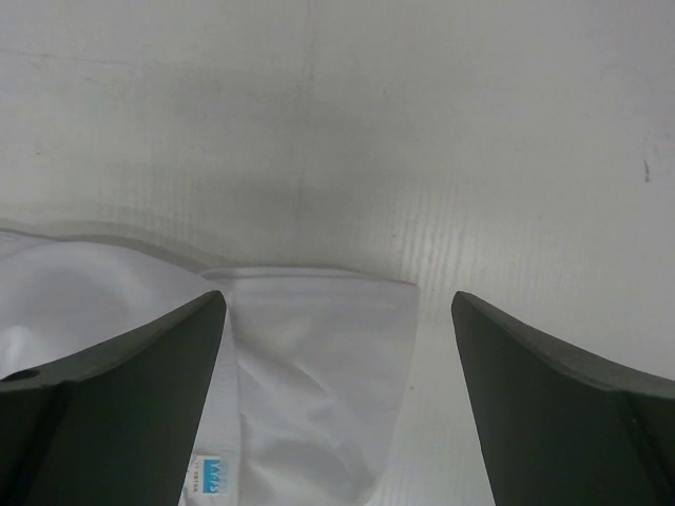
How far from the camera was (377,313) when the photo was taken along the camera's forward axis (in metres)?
0.27

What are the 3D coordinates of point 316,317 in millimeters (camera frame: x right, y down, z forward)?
(-14, 38, 266)

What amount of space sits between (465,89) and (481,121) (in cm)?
2.2

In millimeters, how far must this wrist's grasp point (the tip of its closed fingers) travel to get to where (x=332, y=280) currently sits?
114

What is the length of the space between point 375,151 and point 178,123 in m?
0.12

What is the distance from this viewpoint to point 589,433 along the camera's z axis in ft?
0.23

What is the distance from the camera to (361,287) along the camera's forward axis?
0.26 metres

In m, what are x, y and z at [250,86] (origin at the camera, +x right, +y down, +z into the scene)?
(-0.054, -0.104, 0.249)

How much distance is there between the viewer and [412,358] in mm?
271

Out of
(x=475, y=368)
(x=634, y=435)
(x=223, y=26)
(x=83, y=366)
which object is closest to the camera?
(x=634, y=435)

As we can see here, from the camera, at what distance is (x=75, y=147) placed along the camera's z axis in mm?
250

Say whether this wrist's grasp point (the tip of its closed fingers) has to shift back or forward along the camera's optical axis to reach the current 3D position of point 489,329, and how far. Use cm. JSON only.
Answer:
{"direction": "back", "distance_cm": 3.5}

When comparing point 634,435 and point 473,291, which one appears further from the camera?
point 473,291

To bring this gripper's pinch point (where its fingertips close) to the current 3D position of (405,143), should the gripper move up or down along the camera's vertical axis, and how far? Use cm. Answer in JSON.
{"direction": "up", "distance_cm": 8.9}

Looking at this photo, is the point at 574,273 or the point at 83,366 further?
the point at 574,273

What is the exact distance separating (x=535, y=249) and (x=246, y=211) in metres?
0.19

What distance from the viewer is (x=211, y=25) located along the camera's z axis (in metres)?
0.24

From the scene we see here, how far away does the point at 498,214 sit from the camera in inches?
10.27

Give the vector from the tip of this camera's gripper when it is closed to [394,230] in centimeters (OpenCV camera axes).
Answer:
(3.7, -3.5, 11.1)

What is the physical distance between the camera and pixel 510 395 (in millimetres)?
100

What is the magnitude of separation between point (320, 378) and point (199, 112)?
0.605ft

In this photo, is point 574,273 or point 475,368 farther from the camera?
point 574,273

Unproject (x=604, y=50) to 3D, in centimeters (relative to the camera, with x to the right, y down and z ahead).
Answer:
(16.4, -12.9, 25.1)

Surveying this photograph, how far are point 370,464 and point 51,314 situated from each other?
0.23m

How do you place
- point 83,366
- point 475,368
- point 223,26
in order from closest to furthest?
point 83,366 < point 475,368 < point 223,26

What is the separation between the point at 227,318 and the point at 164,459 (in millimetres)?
167

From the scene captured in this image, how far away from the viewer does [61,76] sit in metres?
0.24
